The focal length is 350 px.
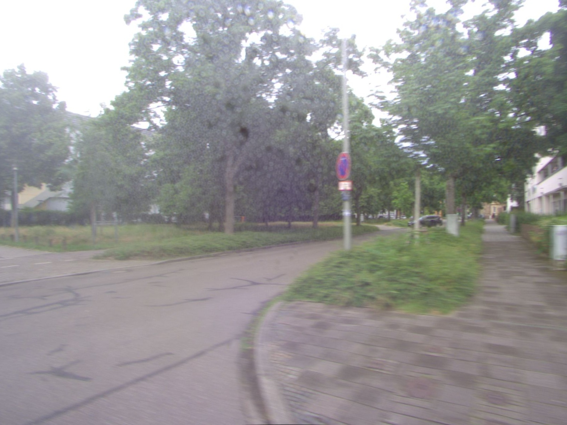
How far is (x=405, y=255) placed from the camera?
21.9ft

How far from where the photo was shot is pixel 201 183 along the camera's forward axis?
25432mm

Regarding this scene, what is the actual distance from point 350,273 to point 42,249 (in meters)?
15.2

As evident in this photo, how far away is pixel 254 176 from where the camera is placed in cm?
2511

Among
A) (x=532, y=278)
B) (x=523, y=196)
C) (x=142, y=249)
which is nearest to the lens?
(x=532, y=278)

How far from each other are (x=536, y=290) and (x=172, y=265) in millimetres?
10033

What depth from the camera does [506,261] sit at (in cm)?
1082

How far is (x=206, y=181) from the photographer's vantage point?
2638cm

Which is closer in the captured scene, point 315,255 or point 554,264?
point 554,264

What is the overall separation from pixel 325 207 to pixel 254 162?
34713mm

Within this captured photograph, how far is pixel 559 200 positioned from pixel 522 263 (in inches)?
1135

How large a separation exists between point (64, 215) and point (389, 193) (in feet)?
172

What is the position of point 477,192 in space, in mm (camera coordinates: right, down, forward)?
(18010, -1797, 32335)

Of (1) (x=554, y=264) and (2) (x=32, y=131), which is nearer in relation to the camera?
(1) (x=554, y=264)

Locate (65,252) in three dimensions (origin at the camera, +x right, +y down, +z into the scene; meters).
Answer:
(-9.38, 1.65, 14.96)

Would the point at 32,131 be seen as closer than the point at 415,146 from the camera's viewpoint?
No

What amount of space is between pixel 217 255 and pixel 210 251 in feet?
1.15

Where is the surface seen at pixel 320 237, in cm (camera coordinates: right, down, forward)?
(275, 181, 2576)

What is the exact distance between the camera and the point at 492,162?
18.7 meters

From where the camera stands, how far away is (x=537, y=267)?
30.7ft

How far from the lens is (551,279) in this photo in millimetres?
7503

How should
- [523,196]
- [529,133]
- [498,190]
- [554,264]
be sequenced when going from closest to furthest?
1. [554,264]
2. [529,133]
3. [498,190]
4. [523,196]

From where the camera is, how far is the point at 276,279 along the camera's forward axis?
29.0 feet
